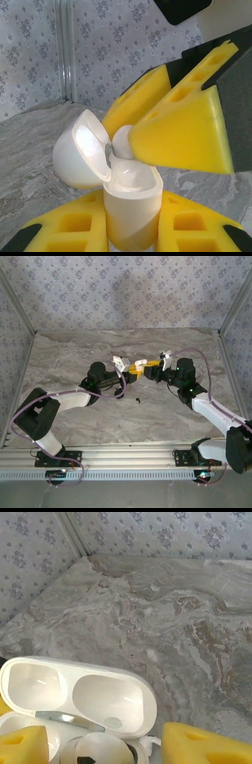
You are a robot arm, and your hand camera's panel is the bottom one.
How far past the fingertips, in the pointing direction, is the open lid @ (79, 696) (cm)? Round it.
Looks like 1 cm.
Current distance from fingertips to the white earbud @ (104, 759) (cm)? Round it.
About 1 cm straight-line.
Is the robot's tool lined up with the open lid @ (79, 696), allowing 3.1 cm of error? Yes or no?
yes
